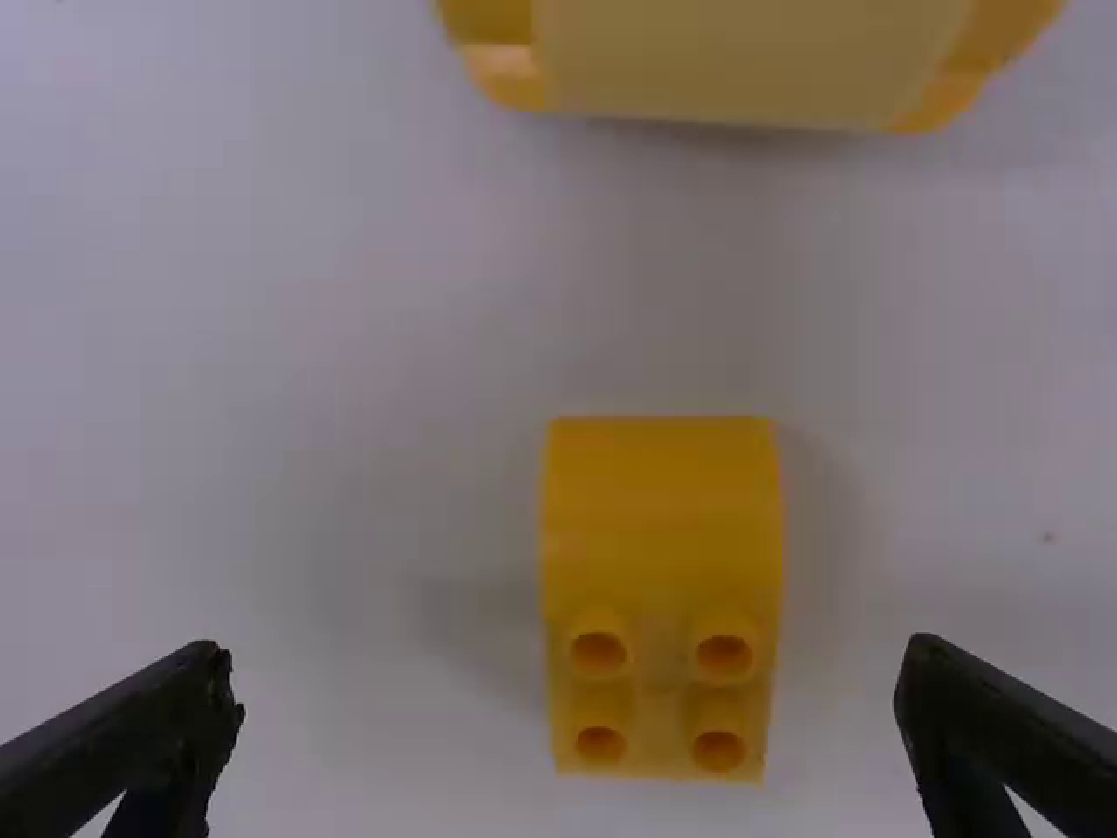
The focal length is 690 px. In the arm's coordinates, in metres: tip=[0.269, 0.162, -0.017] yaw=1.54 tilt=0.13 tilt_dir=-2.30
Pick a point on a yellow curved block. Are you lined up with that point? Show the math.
Yellow curved block: at (662, 596)
Spot straight below the gripper: (565, 678)
Offset right in the image ≈ 0.013 m
Offset up in the image ≈ 0.016 m
Image right, in the arm's axes = (cos(yaw), sin(yaw)) = (cos(1.54), sin(1.54)) = (0.031, 1.000)
Image up, in the arm's axes = (-sin(yaw), cos(yaw)) = (-1.000, 0.031)
Move = offset right · image right + offset up · image up = 0.013 · (0.031, 1.000) + 0.016 · (-1.000, 0.031) = (-0.016, 0.013) m
New position = tip + move = (0.269, 0.162) + (-0.016, 0.013) = (0.253, 0.175) m
Distance to move = √((-0.016)² + 0.013²) = 0.021 m
Lined up (within 0.02 m)? 0.021 ≥ 0.02, so no
